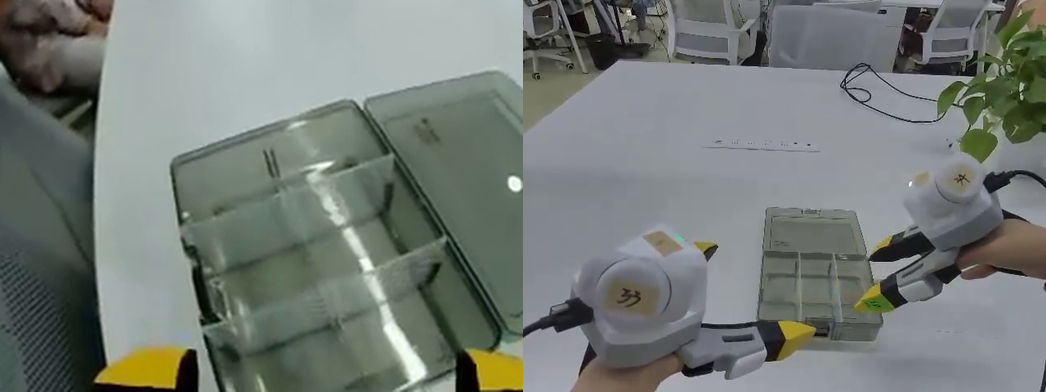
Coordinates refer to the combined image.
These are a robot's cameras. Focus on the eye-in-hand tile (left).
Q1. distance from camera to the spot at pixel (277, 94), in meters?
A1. It's 0.313 m away.

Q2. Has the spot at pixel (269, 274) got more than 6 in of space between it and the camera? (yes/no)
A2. yes

